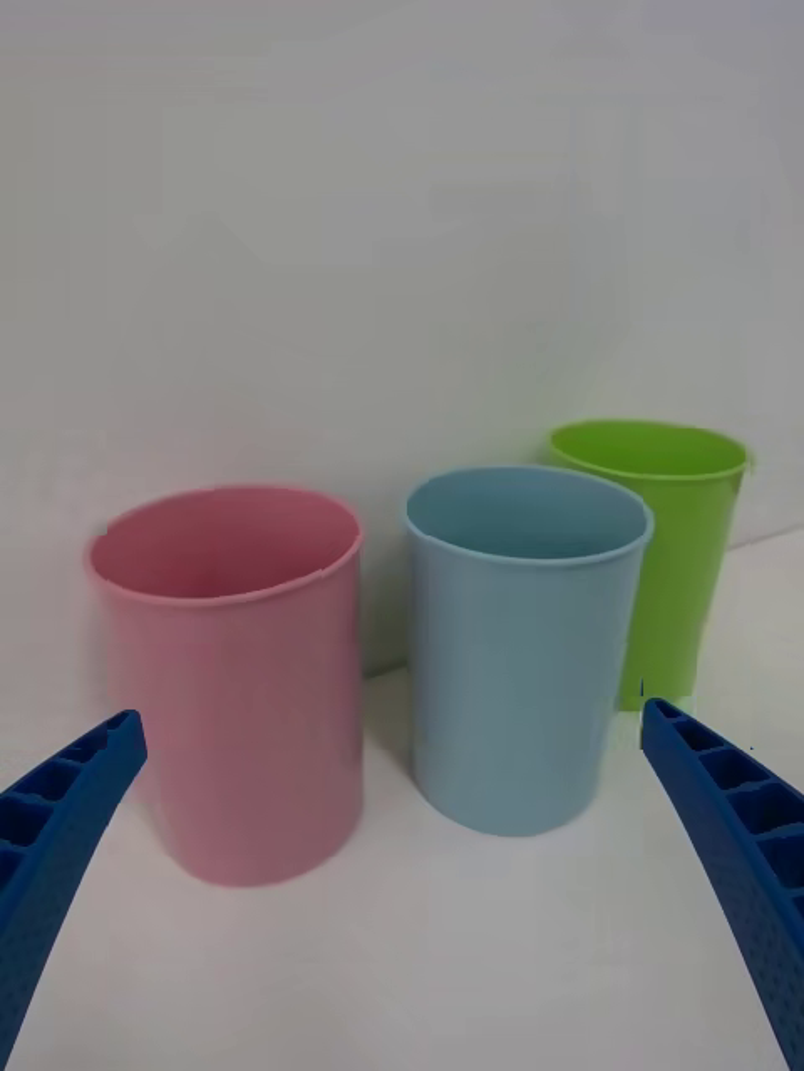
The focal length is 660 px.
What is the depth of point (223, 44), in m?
0.39
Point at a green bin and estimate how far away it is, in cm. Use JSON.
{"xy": [672, 536], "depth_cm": 50.6}
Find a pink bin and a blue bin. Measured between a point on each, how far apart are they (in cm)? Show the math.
Pink bin: pixel (231, 678), depth ≈ 35.3 cm
Blue bin: pixel (525, 645), depth ≈ 39.1 cm
Gap in the image plane ≈ 16.5 cm
Depth gap = 39.1 - 35.3 = 3.8 cm
Total distance = √(gap in the image plane² + depth gap²) = √(16.5² + 3.8²) = 16.9 cm
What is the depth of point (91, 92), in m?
0.37
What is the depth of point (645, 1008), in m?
0.36
